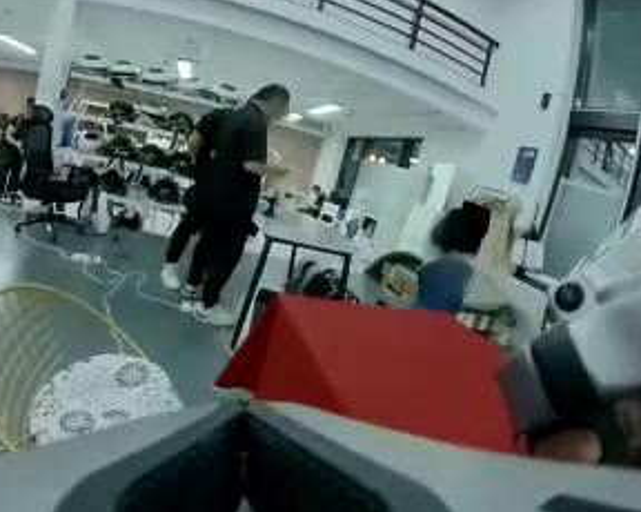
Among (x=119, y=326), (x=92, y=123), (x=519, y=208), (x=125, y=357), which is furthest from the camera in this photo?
(x=519, y=208)

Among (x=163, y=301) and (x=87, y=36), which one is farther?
(x=87, y=36)

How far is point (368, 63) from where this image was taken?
357.8cm

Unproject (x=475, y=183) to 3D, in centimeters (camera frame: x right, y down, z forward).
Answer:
(211.8, -95.1, 446.1)

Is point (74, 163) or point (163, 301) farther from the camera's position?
point (74, 163)

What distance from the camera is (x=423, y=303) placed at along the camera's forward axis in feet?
7.70

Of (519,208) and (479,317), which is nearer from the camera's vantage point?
(479,317)

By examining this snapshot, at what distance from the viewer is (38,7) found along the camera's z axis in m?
2.25

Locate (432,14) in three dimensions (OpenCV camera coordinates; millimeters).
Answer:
(1600, -3092, 3818)

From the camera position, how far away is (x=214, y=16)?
9.307 ft

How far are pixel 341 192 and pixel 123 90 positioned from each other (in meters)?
4.30

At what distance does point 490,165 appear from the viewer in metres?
4.31

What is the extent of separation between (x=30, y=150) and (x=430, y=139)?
546.9 cm

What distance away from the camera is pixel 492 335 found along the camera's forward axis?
3.36m

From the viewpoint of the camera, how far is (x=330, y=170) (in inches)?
242.19

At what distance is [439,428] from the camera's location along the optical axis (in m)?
0.58

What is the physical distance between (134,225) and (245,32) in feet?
8.02

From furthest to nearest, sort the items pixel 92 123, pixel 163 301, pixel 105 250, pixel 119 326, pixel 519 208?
pixel 519 208
pixel 92 123
pixel 105 250
pixel 163 301
pixel 119 326

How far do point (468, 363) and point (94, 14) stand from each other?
4335 mm

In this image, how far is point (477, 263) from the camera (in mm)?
4071

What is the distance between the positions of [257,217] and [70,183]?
1.99m

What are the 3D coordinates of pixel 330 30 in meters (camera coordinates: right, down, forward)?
(0.198, -2.425, 3.225)

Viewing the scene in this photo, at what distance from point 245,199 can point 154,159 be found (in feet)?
6.55
